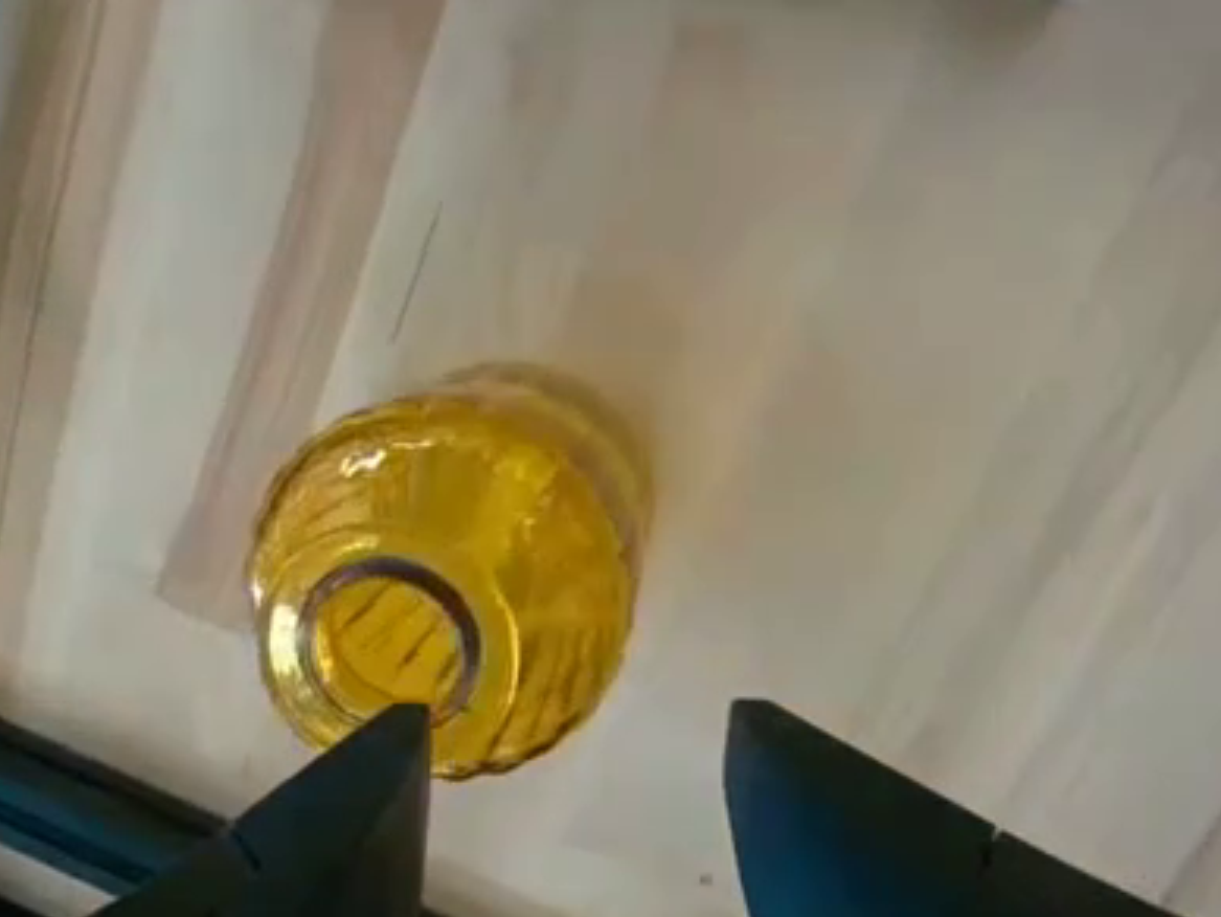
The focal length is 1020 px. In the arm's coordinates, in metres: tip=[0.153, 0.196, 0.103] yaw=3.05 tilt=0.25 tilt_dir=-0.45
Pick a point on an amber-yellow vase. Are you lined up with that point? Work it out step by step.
Amber-yellow vase: pixel (444, 613)
Where the gripper would land: (674, 530)
Error right in the image ~ -0.026 m
Error up in the image ~ 0.006 m (measured in the arm's xy plane; from this camera angle, the point appears below the landing spot)
Image right, in the arm's axes = (cos(yaw), sin(yaw)) = (cos(3.05), sin(3.05)) = (-0.996, 0.091)
Image up, in the arm's axes = (-sin(yaw), cos(yaw)) = (-0.091, -0.996)
Move = error right * image right + error up * image up = -0.026 * (-0.996, 0.091) + 0.006 * (-0.091, -0.996) = (0.025, -0.008) m
Goal = tip + move = (0.153, 0.196) + (0.025, -0.008) = (0.178, 0.188) m
Length of the move = sqrt(0.025**2 + (-0.008)**2) = 0.026 m
Lined up (within 0.02 m)? 0.026 >= 0.02, so no
